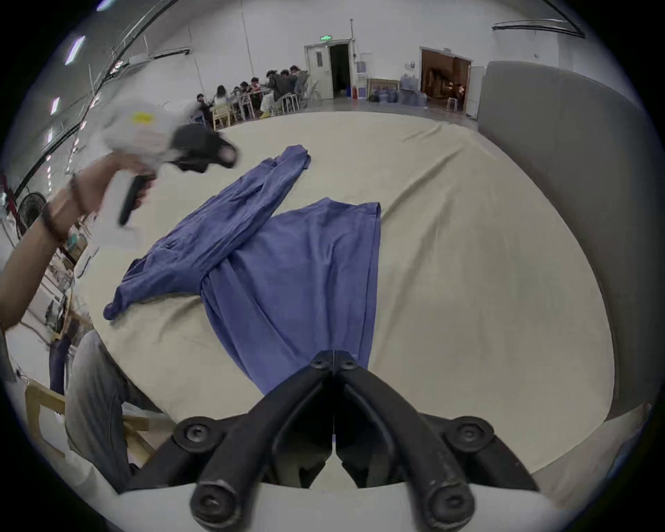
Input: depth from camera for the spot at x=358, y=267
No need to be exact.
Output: roughly 10 in
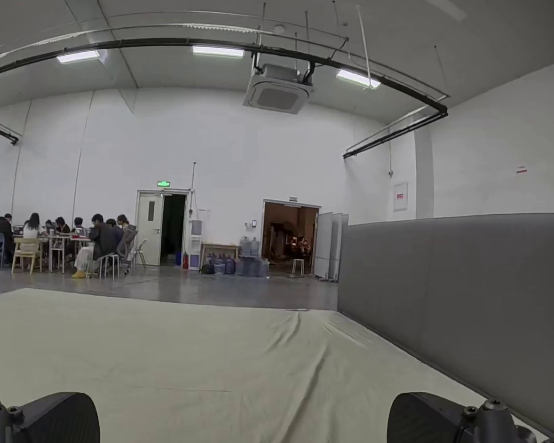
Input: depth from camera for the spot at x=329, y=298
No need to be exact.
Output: roughly 186 in
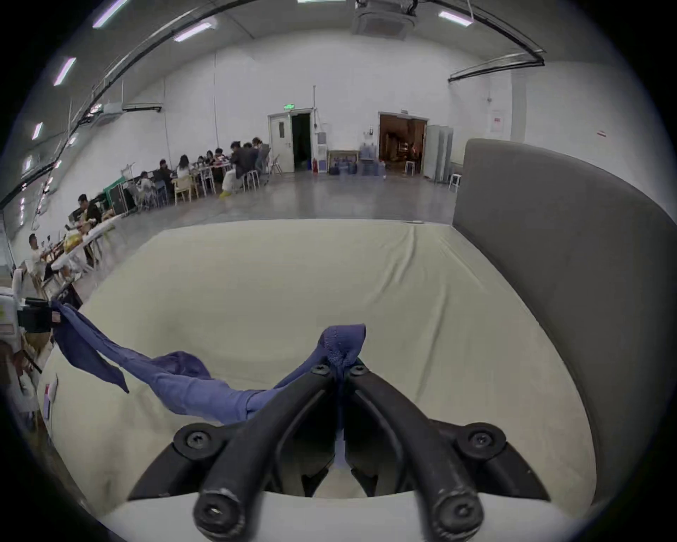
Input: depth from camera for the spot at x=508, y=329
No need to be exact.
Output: roughly 16 in
